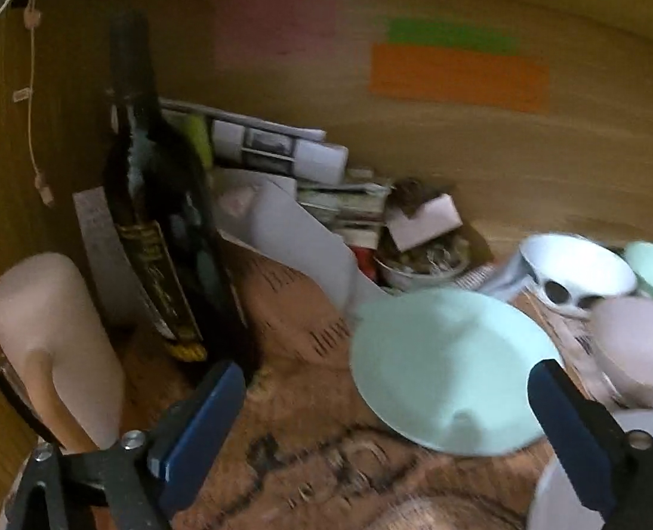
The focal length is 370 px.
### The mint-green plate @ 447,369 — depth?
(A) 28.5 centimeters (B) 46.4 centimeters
A

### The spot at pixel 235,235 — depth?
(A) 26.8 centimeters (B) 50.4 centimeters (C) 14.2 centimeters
A

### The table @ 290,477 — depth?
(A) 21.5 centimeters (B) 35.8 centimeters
A

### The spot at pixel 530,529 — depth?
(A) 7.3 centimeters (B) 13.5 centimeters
B

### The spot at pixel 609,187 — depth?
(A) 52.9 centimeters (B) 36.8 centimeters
B

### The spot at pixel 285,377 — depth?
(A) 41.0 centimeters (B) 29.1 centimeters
B

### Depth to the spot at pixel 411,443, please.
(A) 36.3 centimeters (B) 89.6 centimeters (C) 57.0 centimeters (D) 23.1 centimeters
D

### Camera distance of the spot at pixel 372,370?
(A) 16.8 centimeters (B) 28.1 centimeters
B

